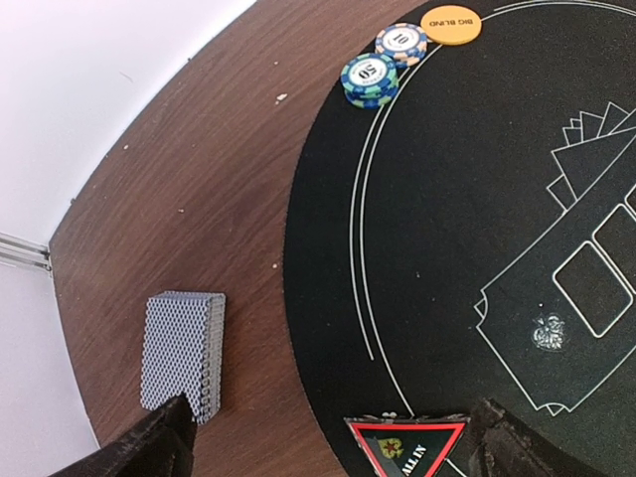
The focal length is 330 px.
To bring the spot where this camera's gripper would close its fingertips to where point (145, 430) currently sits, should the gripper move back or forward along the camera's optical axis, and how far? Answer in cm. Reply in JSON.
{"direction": "back", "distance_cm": 2.4}

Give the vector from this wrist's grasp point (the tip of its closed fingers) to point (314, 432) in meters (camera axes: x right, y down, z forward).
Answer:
(-0.008, 0.058, 0.088)

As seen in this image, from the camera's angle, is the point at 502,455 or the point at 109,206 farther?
the point at 109,206

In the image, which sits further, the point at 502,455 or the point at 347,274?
the point at 347,274

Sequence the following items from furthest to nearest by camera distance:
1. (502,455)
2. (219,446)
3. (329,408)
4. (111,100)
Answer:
(111,100) → (219,446) → (329,408) → (502,455)

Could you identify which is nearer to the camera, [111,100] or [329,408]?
[329,408]

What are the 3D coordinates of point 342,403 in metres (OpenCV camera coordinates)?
(0.009, 0.089, 0.178)

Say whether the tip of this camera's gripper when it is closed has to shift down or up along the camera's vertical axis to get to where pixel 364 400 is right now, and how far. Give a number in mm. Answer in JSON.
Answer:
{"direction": "down", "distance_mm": 33}

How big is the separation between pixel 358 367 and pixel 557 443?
124mm

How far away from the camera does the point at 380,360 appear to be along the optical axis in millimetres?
177

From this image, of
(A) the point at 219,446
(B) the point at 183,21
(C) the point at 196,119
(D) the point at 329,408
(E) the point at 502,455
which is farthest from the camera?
(B) the point at 183,21

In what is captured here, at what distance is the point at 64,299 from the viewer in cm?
32.0

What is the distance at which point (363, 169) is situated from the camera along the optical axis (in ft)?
0.690

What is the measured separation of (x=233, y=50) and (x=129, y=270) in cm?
25.0

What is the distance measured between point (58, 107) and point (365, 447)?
0.468 metres

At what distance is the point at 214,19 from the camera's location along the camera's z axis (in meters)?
0.334

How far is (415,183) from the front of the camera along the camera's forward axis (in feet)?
0.640

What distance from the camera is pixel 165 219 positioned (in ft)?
0.895

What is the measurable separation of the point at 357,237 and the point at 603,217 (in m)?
0.151

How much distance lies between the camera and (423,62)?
21.4 centimetres

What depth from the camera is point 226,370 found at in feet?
0.700

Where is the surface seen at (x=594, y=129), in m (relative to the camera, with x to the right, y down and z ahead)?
(0.172, -0.076, 0.158)

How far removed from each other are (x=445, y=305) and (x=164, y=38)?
416 mm

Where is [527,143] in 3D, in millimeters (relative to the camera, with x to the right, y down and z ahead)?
(124, -65, 174)

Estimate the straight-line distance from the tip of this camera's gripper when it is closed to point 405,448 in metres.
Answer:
0.086

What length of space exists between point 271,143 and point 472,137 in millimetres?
147

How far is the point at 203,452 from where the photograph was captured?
0.668 feet
